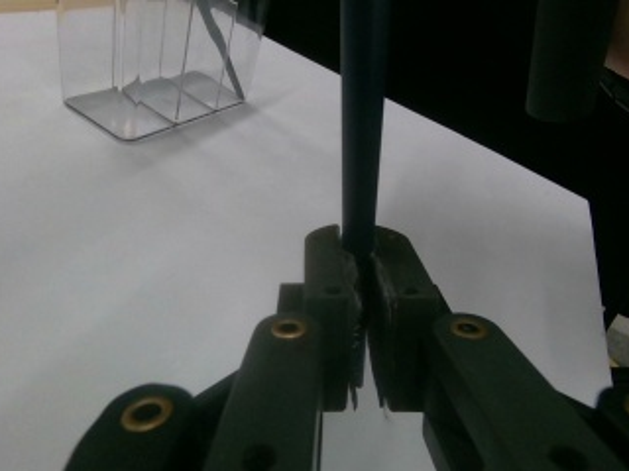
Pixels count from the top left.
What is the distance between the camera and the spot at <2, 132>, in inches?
Along the camera's viewing axis, the spot at <2, 132> is 9.2 inches out.
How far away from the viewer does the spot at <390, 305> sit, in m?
The camera sees the spot at <390, 305> at a depth of 0.079 meters.
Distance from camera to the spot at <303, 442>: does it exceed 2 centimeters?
Yes
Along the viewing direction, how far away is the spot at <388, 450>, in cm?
The spot at <388, 450> is at a depth of 17.1 centimeters.
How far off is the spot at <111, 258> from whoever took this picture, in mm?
From the lens, the spot at <111, 258> is about 196 millimeters away.
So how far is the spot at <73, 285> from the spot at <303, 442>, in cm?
The distance from the spot at <73, 285> to the spot at <303, 442> is 16.4 centimeters.
